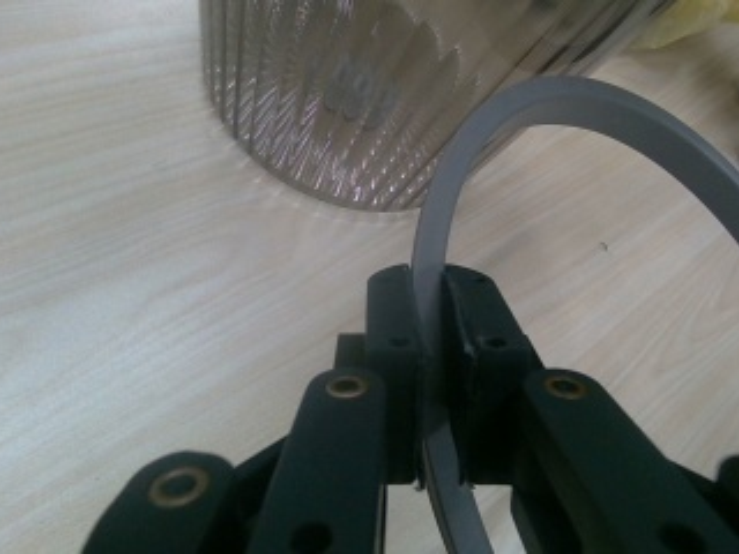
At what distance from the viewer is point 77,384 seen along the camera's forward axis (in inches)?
7.67

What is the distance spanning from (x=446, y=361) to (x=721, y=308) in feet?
1.094

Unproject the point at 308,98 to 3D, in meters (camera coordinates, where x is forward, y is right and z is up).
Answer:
(0.194, -0.024, 0.069)

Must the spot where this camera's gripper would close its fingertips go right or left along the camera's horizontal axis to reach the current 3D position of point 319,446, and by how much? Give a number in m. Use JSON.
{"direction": "left", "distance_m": 0.018}

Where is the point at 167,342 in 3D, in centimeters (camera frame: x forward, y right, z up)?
(21.1, -8.5, -2.8)

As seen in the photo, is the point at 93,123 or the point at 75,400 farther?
the point at 93,123

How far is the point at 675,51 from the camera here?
429 millimetres

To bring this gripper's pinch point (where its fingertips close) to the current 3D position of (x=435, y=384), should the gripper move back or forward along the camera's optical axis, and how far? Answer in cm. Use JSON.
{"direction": "back", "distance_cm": 1.7}

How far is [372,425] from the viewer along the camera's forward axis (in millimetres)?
64

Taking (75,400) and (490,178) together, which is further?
(490,178)

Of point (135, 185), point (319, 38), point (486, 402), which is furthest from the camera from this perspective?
point (135, 185)

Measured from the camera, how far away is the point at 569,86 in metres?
0.165

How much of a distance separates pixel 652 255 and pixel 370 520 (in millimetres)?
341

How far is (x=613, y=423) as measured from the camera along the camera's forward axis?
6.3 cm

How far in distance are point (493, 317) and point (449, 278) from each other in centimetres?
1.9

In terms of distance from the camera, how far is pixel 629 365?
29.1cm

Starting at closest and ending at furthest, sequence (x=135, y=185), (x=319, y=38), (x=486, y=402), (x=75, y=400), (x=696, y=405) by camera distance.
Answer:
(x=486, y=402)
(x=319, y=38)
(x=75, y=400)
(x=135, y=185)
(x=696, y=405)

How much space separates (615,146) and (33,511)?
1.272 feet

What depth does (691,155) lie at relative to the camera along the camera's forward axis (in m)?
0.183

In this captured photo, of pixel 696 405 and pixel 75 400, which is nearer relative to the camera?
pixel 75 400

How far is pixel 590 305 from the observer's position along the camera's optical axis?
0.297m

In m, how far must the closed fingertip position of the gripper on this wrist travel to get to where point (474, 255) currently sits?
0.175

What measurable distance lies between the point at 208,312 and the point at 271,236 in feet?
0.156

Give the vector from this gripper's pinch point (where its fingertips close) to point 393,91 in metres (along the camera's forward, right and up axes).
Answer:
(0.068, -0.003, 0.075)

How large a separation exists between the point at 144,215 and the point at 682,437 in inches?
12.37

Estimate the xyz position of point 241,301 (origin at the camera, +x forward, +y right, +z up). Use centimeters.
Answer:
(22.8, -5.8, -1.1)

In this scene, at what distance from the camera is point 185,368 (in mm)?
210
